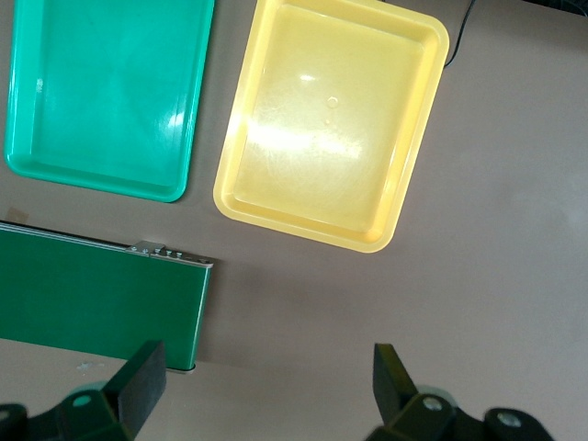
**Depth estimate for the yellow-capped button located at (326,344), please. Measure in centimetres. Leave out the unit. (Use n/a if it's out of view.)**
n/a

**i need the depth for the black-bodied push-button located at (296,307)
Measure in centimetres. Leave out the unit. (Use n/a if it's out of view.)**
n/a

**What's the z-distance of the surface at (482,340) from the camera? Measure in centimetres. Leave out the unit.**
57.0

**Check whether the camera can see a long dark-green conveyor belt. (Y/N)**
Y

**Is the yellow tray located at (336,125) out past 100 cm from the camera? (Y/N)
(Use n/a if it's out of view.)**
N

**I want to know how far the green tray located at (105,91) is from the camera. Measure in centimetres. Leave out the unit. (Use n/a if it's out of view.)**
50.2

